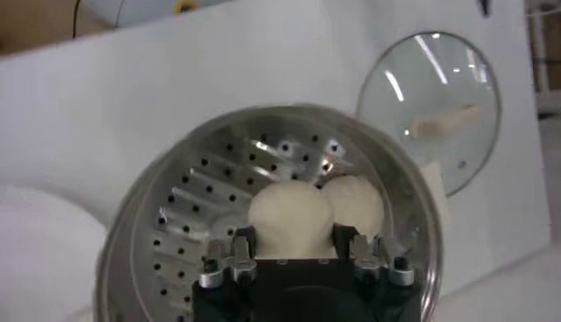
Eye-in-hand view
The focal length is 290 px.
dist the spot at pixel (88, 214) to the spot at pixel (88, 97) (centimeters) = 15.4
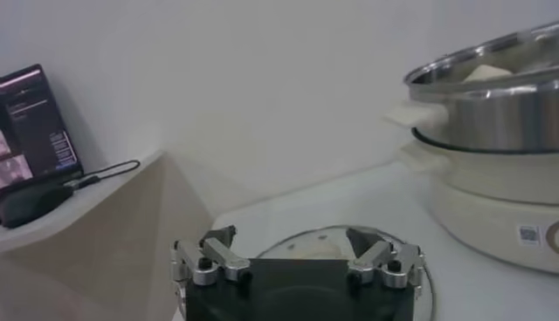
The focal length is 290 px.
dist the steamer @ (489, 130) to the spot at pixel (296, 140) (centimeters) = 41.4
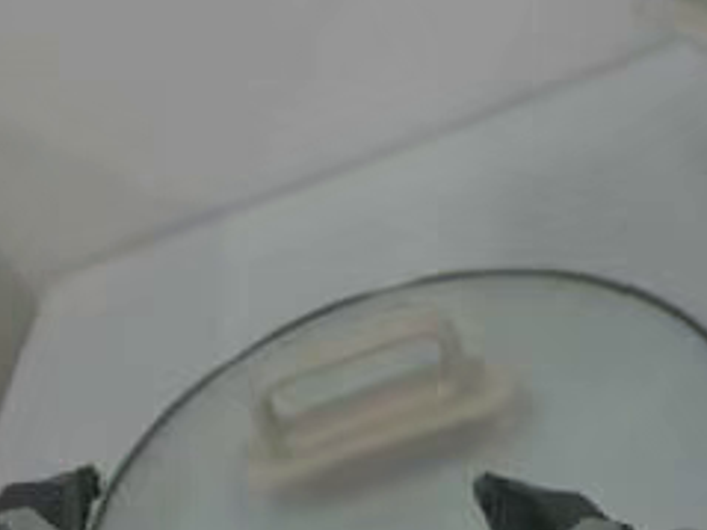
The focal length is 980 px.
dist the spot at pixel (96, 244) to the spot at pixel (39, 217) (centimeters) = 4.5
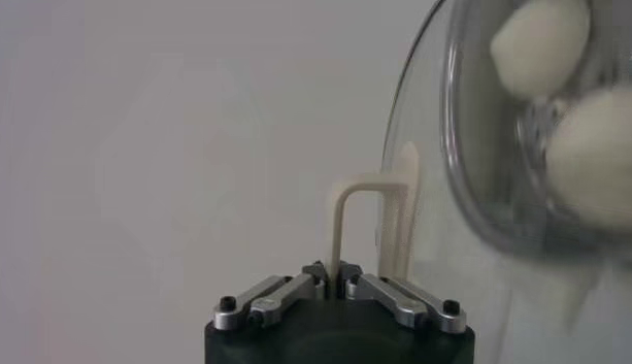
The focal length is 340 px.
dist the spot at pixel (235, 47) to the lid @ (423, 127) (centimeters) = 28.3
